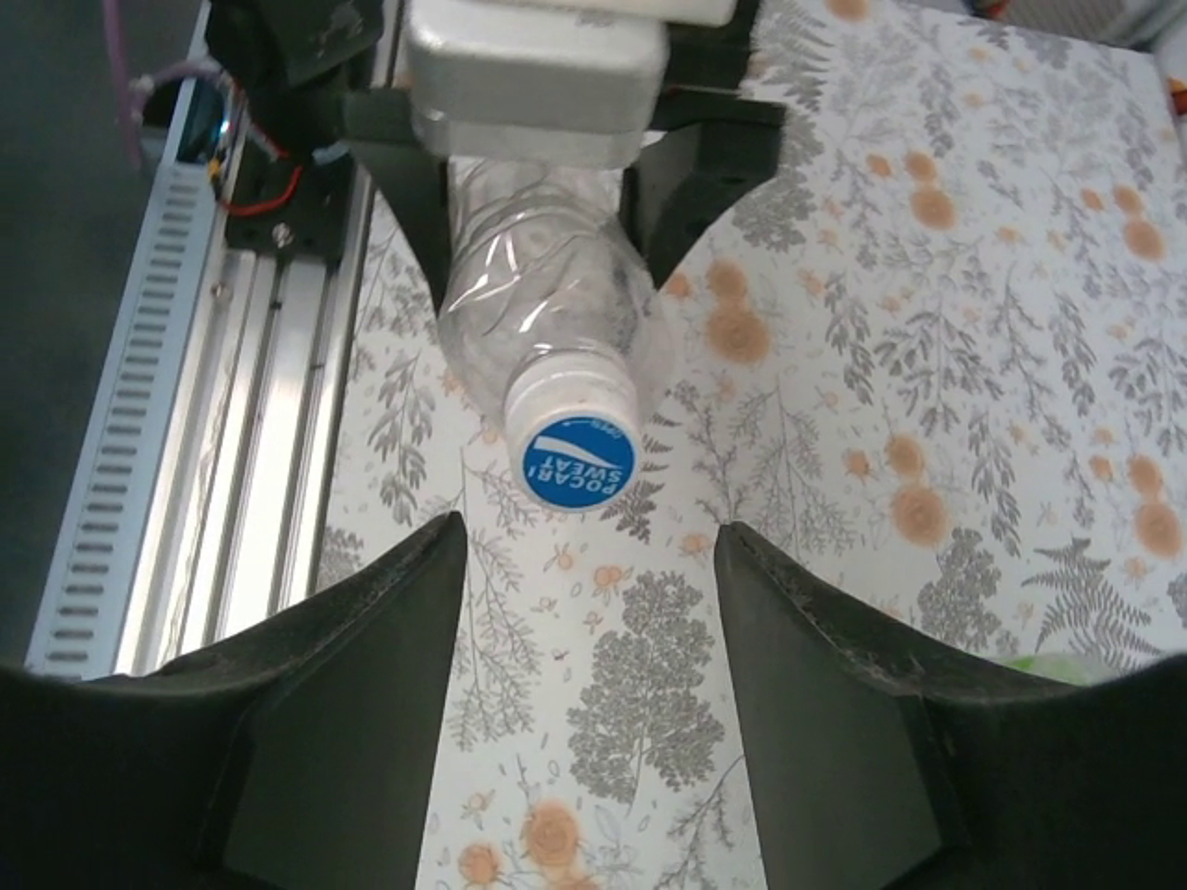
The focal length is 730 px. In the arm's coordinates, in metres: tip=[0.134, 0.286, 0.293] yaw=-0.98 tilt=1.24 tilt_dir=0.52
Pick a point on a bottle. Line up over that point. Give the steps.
Bottle: at (548, 279)
Where the gripper would land: (487, 654)
Offset right in the image ≈ -0.008 m, ignoring height (the point only appears right of the landing spot because of the viewpoint)
Offset up in the image ≈ 0.069 m
Image right, in the arm's axes = (cos(yaw), sin(yaw)) = (cos(-0.98), sin(-0.98)) = (0.557, -0.830)
Image up, in the arm's axes = (-sin(yaw), cos(yaw)) = (0.830, 0.557)
Move = offset right × image right + offset up × image up = -0.008 × (0.557, -0.830) + 0.069 × (0.830, 0.557) = (0.053, 0.045) m
New position = tip + move = (0.134, 0.286) + (0.053, 0.045) = (0.187, 0.331) m
Distance to move = √(0.053² + 0.045²) = 0.070 m
Lined up already (within 0.02 m)? 0.070 ≥ 0.02, so no
